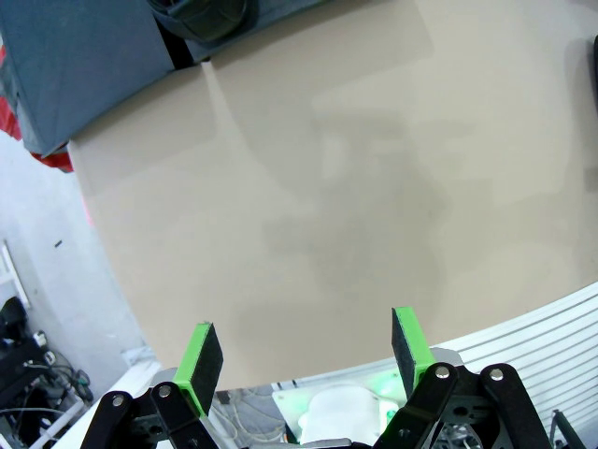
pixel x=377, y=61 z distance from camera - 11.8 inches.
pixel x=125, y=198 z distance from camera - 15.2 inches.
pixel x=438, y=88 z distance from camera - 11.6 inches.
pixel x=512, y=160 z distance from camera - 11.8 inches.
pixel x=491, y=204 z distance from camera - 12.3 inches.
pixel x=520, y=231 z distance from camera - 12.4 inches.
